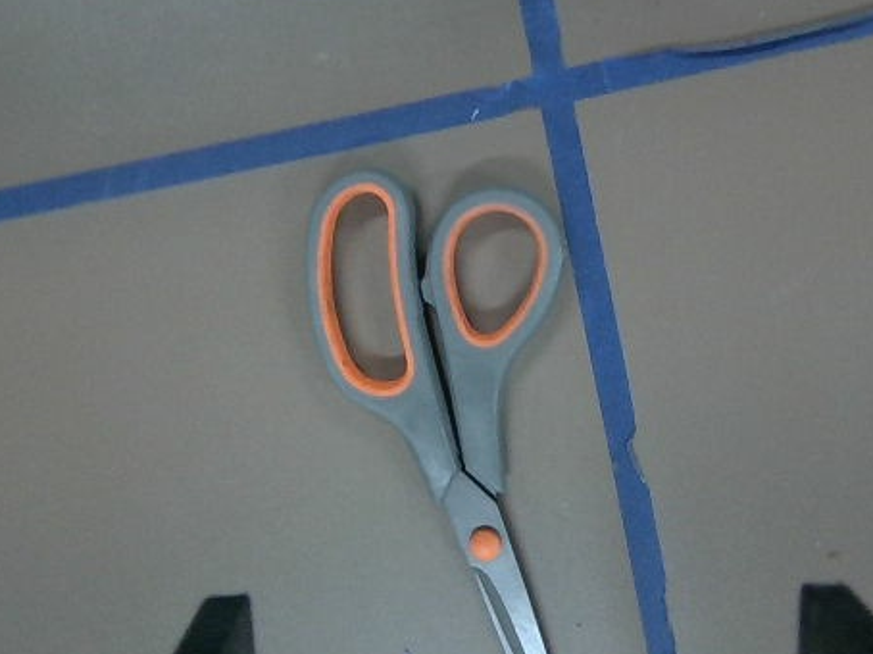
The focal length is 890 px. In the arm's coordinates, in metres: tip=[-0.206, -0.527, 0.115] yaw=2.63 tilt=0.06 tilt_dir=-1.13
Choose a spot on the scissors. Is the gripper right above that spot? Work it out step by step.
Scissors: at (443, 406)
Going straight down, the gripper lands at: (513, 443)
Error right in the picture: about -0.021 m
Error up in the picture: about 0.012 m
Picture right, in the arm's axes = (cos(yaw), sin(yaw)) = (cos(2.63), sin(2.63)) = (-0.872, 0.490)
Picture up, in the arm's axes = (-sin(yaw), cos(yaw)) = (-0.490, -0.872)
Move = error right * picture right + error up * picture up = -0.021 * (-0.872, 0.490) + 0.012 * (-0.490, -0.872) = (0.012, -0.021) m
New position = tip + move = (-0.206, -0.527) + (0.012, -0.021) = (-0.194, -0.548) m
Distance to move = sqrt(0.012^2 + (-0.021)^2) = 0.024 m
Lined up (within 0.02 m)? 0.024 >= 0.02, so no
